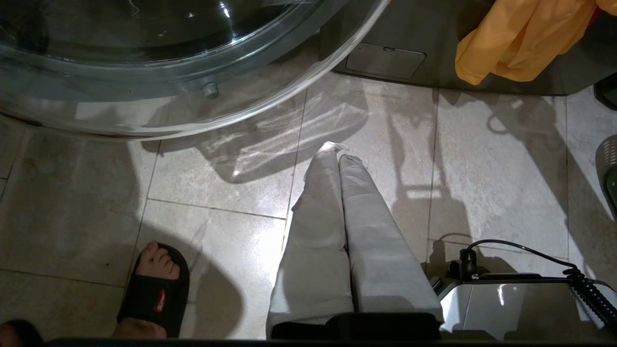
[INFO] true distance the point at (169, 150) to the black sandal located at (154, 284): 31 cm
[INFO] true distance the point at (261, 313) to the point at (515, 164): 71 cm
[INFO] true distance the point at (60, 206) to the point at (110, 193): 12 cm
